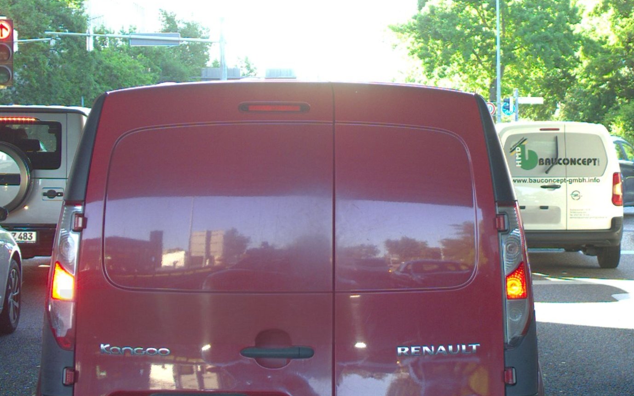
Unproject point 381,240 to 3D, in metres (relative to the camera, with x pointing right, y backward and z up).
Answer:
(0.21, -5.07, -0.13)

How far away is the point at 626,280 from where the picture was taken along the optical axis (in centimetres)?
1813

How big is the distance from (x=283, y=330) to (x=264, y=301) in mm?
118

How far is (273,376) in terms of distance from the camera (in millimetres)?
5118

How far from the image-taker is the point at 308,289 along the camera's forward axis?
506cm

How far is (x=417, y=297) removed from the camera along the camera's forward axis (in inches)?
201

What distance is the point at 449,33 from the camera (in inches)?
2882

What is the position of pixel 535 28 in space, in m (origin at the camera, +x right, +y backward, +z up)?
(9.71, -69.94, 7.52)

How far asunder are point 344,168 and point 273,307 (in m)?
0.50

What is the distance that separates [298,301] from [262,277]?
0.14 metres

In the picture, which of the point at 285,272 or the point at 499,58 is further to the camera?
the point at 499,58

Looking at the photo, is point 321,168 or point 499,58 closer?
point 321,168

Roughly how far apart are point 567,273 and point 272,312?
14143 mm

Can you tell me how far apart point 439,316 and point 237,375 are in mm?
681

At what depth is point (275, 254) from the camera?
5.06 meters

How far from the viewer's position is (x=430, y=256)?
511cm

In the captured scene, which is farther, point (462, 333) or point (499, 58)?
point (499, 58)

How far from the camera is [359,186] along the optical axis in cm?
509

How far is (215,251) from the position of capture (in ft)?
16.7

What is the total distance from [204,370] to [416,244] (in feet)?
2.60

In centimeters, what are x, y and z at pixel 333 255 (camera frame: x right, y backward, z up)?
(5, -505, -18)
